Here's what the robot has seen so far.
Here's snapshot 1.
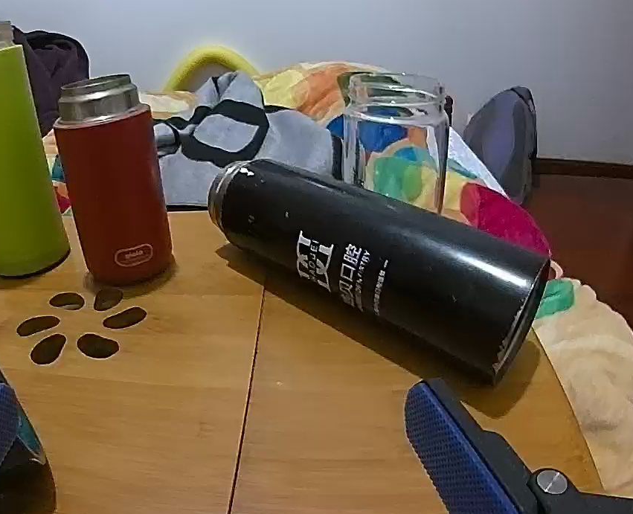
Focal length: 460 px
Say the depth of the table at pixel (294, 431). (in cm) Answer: 18.4 cm.
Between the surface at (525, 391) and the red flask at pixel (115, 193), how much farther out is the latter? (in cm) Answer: 3.8 cm.
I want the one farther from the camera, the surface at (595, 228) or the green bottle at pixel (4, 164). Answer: The surface at (595, 228).
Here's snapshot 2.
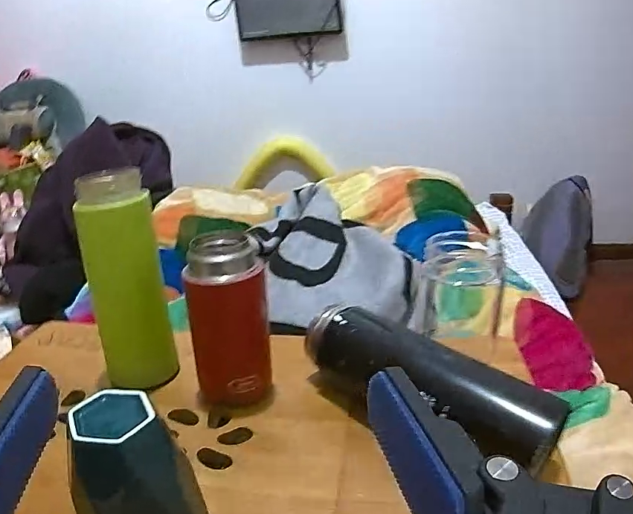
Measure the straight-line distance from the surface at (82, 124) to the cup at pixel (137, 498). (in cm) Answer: 191.3 cm.
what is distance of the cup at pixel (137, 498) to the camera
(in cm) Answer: 18.2 cm.
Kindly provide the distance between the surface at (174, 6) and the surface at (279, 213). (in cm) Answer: 134.5 cm.
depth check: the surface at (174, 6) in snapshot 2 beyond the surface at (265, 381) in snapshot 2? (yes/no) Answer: Yes.
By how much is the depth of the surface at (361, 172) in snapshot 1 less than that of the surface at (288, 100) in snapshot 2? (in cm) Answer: 148.3 cm.
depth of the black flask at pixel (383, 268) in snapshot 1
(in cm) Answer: 21.3 cm.
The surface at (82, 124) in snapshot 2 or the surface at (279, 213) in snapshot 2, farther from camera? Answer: The surface at (82, 124) in snapshot 2.
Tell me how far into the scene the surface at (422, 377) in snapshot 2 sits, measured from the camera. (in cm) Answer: 28.4 cm.
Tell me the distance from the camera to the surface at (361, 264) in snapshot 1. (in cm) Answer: 22.0 cm.
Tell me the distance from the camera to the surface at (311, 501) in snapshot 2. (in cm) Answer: 25.1 cm.
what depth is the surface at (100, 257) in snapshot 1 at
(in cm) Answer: 26.1 cm.
